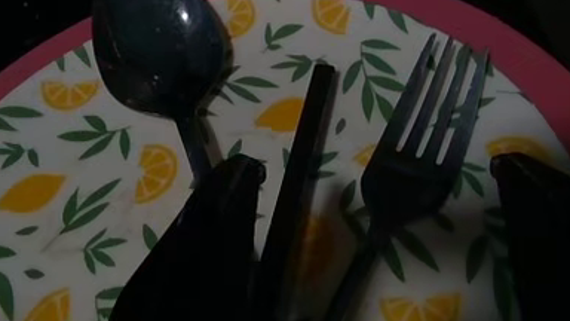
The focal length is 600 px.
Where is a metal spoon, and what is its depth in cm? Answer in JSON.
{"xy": [159, 40], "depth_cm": 18.8}
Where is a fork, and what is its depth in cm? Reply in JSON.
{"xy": [405, 186], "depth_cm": 15.7}
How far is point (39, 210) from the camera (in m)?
0.175
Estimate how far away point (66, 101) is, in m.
0.196
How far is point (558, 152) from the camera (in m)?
0.152
